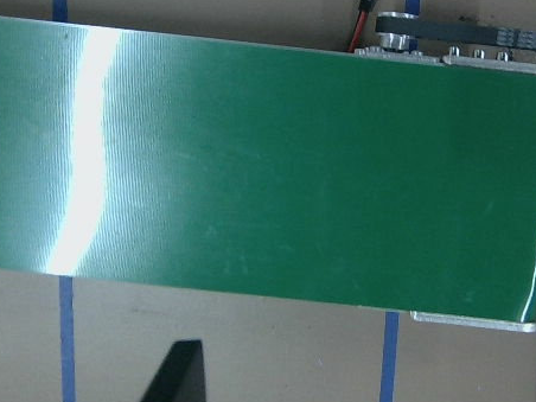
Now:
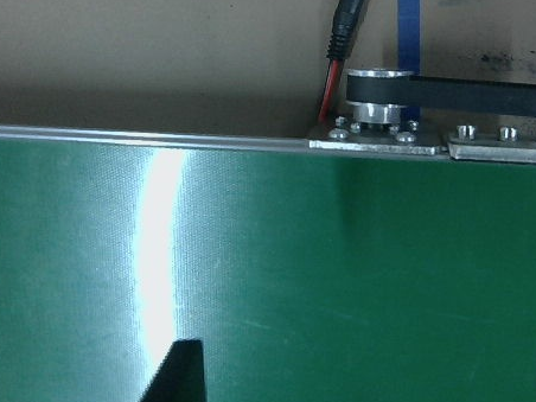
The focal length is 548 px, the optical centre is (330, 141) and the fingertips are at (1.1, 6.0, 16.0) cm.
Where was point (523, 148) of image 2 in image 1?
[489, 60]
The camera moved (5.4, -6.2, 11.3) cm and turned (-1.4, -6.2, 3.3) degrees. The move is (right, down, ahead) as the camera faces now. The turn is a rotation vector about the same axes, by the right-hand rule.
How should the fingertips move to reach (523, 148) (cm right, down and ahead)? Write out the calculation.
Same point in image 1: (489, 60)
Lens distortion: small
Without the rotation = (489, 60) rotated by (1.4, 6.2, -3.3) degrees = (551, 32)
Shift in y = 32 - 148 = -116 px
Pixels from centre = 32 - 141 = -109 px
Depth = (focal length * move down - pixels from centre * move ahead) / shift = (548 * (-6.2) - (-109) * 11.3) / (-116) = (-3397.6 - (-1231.7)) / (-116) = -2165.9 / (-116) = 18.7 cm
Right of the camera = (x - centre x) * depth / focal length = (523 - 330) * 18.7 / 548 = 6.6 cm
Down from the camera = (y - centre y) * depth / focal length = (148 - 141) * 18.7 / 548 = 0.2 cm
From the fingertips = (right, down, depth) - fingertips = (6.6, 0.2, 18.7) - (1.1, 6.0, 16.0) = (5.5, -5.8, 2.7) cm
Between the fingers? no
